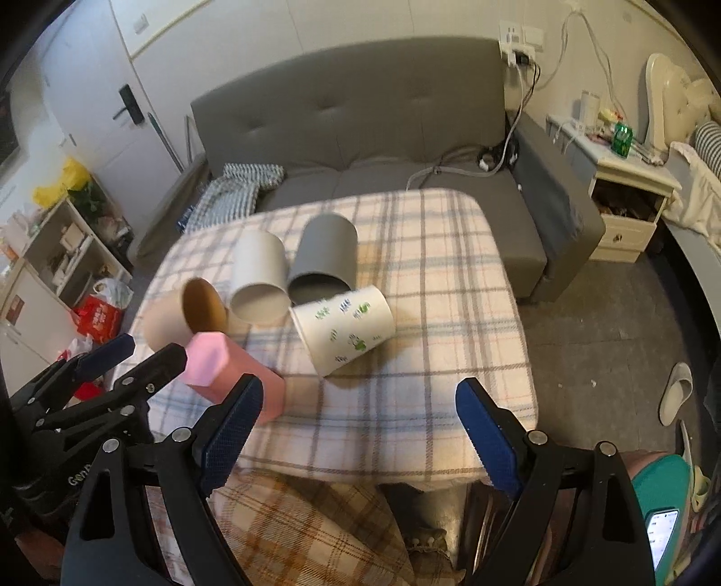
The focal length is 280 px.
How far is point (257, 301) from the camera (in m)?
0.311
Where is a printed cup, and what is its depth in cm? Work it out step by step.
Location: (347, 329)
Endpoints: (304, 344), (388, 304)
Size in pixels = sqrt((388 - 304)^2 + (344 - 304)^2) = 93 px
True size: about 8.1 cm
Distance from the camera = focal length * true size / size in pixels = 280 * 8.1 / 93 = 24.4 cm
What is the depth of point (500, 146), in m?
0.738
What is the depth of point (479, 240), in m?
0.335
